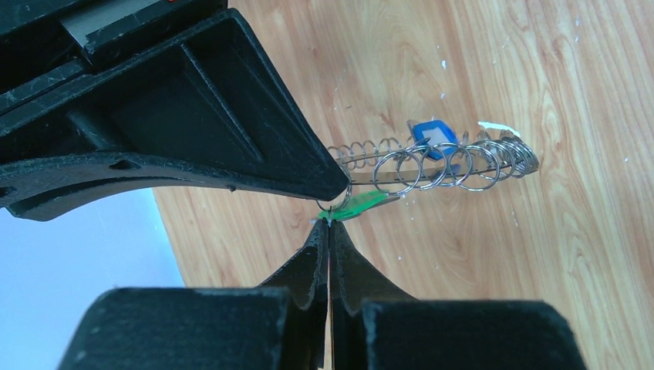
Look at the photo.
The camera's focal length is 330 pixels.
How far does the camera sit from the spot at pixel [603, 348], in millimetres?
266
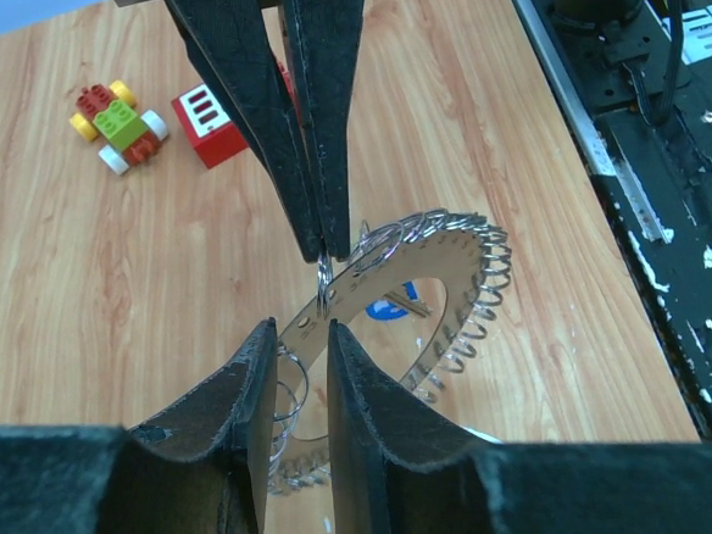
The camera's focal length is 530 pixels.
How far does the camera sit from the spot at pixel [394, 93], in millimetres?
449
